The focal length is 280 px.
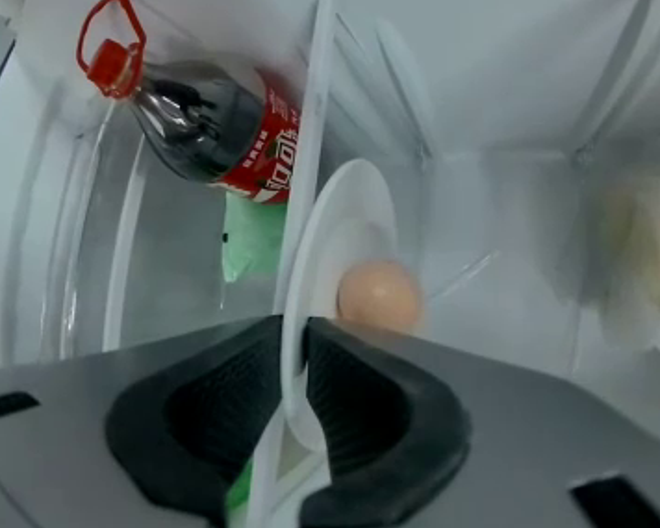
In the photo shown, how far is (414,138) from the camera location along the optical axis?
0.295 metres

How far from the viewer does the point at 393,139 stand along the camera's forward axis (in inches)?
11.84

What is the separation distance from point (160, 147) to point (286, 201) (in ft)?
0.404

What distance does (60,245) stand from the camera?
0.237 m

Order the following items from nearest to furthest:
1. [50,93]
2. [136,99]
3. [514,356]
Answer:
[136,99] < [50,93] < [514,356]

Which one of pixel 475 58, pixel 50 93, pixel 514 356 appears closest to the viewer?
pixel 475 58

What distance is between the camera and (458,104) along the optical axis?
21.9cm

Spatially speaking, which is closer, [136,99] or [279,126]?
[136,99]

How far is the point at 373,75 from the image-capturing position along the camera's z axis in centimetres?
18.6

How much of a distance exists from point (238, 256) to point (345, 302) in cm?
16.8

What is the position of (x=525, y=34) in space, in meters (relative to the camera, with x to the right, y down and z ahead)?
(0.132, -0.136, 0.121)

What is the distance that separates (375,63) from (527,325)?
0.337m

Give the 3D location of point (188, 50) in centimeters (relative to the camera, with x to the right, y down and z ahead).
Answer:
(-11.1, -16.1, 15.9)

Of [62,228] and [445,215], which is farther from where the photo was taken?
[445,215]

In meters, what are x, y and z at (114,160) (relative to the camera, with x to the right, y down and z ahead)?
(-0.193, -0.082, 0.195)

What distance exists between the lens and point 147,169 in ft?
0.647

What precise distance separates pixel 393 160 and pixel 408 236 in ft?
0.343

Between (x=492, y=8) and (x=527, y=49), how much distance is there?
0.159ft

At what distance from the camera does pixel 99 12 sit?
104 millimetres

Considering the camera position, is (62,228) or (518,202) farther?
(518,202)

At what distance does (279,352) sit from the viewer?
113mm

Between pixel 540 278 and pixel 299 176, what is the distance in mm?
331

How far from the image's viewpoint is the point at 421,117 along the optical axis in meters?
0.249
